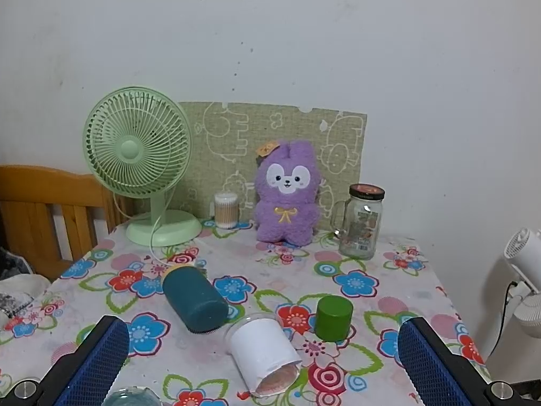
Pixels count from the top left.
**To pick up the purple plush, how wide is it across (mm)? Answer in JSON.**
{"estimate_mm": 126}

**Where along the depth axis is the green desk fan, counting from the camera (mm)? Answer in JSON.**
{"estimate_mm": 540}

**The purple plush, length end to end (mm)? Answer in JSON.**
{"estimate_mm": 216}

